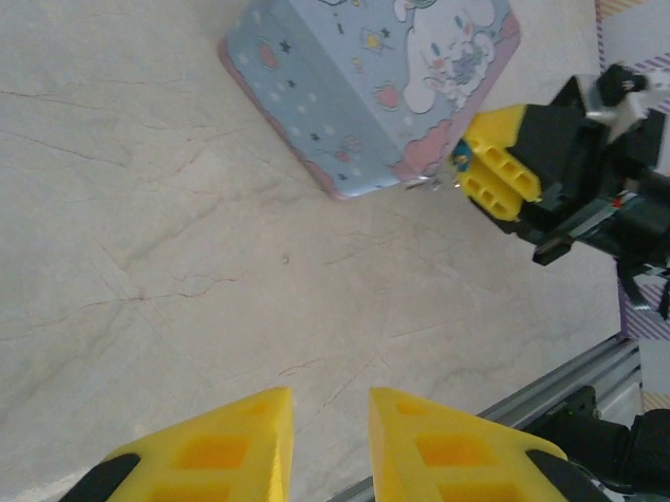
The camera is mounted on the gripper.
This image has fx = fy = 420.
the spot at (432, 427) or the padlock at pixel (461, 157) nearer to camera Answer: spot at (432, 427)
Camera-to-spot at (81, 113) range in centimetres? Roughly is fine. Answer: 19
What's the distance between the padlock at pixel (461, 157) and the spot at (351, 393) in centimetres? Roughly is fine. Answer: 18
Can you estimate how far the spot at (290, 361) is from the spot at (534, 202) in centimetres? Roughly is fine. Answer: 18
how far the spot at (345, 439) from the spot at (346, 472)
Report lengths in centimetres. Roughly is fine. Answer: 2
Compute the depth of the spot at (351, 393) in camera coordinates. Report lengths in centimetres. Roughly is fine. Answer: 29
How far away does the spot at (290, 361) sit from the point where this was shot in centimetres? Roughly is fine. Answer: 26
